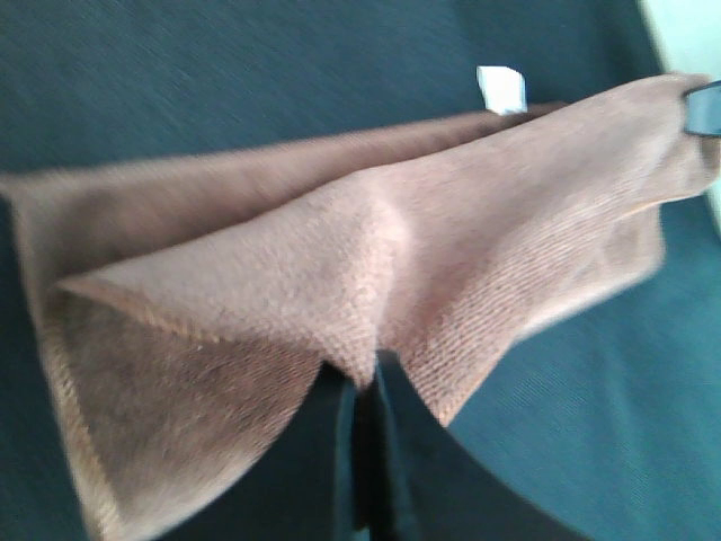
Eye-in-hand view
Question: How much farther from the camera is the surface at column 229, row 58 than the surface at column 25, row 193, in cm? Format: JSON
Answer: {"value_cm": 5.7}

Question: Depth reading at the surface at column 34, row 289, in cm? Format: JSON
Answer: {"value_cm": 17.3}

Question: Which sits closer to the camera, the surface at column 105, row 69 or the surface at column 521, row 387, in this frame? Format: JSON
Answer: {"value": "surface at column 105, row 69"}

Question: distance from camera to the surface at column 545, row 321, in cm? Format: JSON
Answer: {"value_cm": 31.1}

Question: How far apart are the surface at column 25, row 193 and the surface at column 521, row 387 in real space, point to point, in cm? Format: JSON
Answer: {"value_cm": 24.1}

Question: Range to the surface at column 671, row 487, in cm? Format: JSON
Answer: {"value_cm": 35.1}

